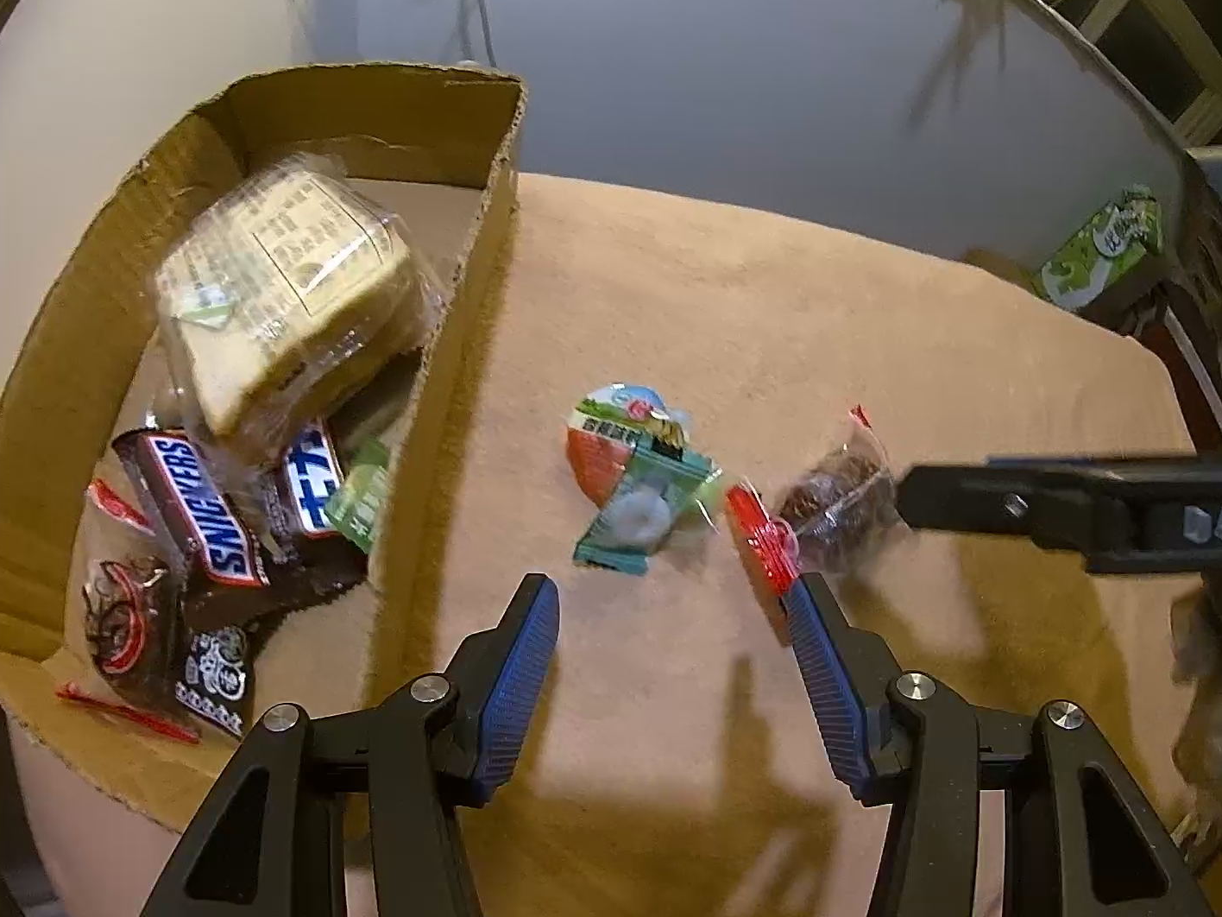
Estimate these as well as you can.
Query: With y growing downward, would a filter keeping objects whose y is smaller than the y of the green package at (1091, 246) keep the teal packet at (659, 483)?
Result: no
Query: If this photo were printed as a transparency, would the green package appear on the right or left when viewed face-down?
Result: left
Query: To move the green package onto the spot of the teal packet at (659, 483) by the shortest path, which way does it go in the image, left or right?
Result: left
